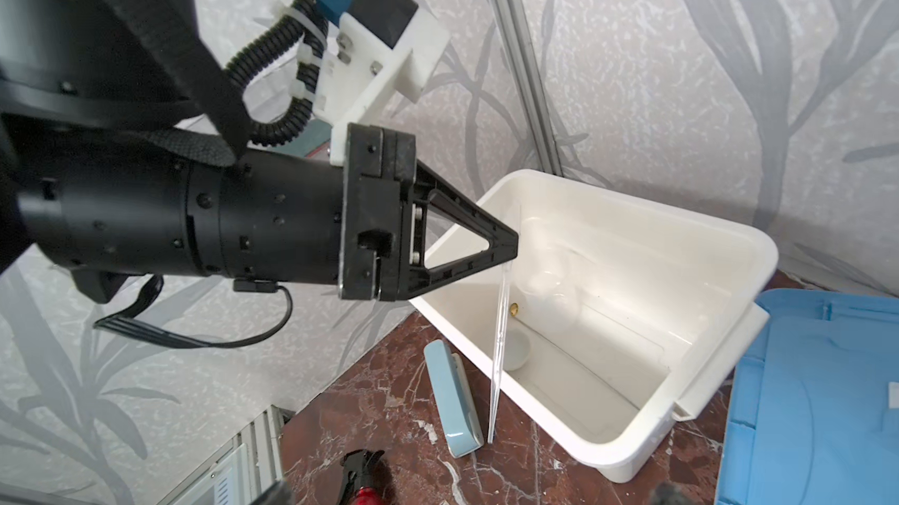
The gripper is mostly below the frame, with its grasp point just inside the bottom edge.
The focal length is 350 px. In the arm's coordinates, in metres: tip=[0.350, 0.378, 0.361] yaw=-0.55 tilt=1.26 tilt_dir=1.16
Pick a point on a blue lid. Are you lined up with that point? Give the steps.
Blue lid: at (852, 479)
Going straight down, the gripper lands: below the picture
Offset right in the picture ≈ 0.223 m
Offset up in the picture ≈ 0.073 m
Picture right, in the arm's axes = (cos(yaw), sin(yaw)) = (cos(-0.55), sin(-0.55)) = (0.853, -0.523)
Picture up, in the arm's axes = (-sin(yaw), cos(yaw)) = (0.523, 0.853)
Move = offset right × picture right + offset up × picture up = 0.223 × (0.853, -0.523) + 0.073 × (0.523, 0.853) = (0.228, -0.054) m
Goal = tip + move = (0.350, 0.378) + (0.228, -0.054) = (0.578, 0.324) m
Distance to move = √(0.228² + (-0.054)²) = 0.234 m
Lined up (within 0.02 m)? 0.234 ≥ 0.02, so no
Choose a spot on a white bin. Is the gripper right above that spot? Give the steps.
White bin: at (656, 274)
Going straight down, the gripper lands: below the picture
Offset right in the picture ≈ 0.137 m
Offset up in the picture ≈ 0.269 m
Picture right, in the arm's axes = (cos(yaw), sin(yaw)) = (cos(-0.55), sin(-0.55)) = (0.853, -0.523)
Picture up, in the arm's axes = (-sin(yaw), cos(yaw)) = (0.523, 0.853)
Move = offset right × picture right + offset up × picture up = 0.137 × (0.853, -0.523) + 0.269 × (0.523, 0.853) = (0.258, 0.158) m
Goal = tip + move = (0.350, 0.378) + (0.258, 0.158) = (0.608, 0.536) m
Distance to move = √(0.258² + 0.158²) = 0.303 m
Lined up (within 0.02 m)? 0.303 ≥ 0.02, so no
